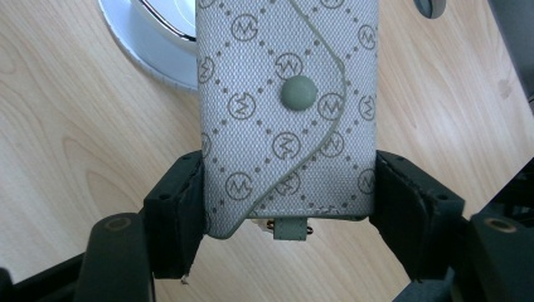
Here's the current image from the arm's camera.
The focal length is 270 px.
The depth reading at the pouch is 80 millimetres.
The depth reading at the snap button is 77 millimetres.
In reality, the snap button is 10 millimetres wide.
